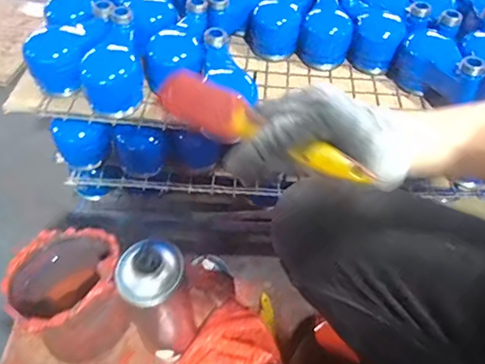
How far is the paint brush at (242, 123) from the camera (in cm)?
35.3
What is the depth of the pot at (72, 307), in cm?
52.3
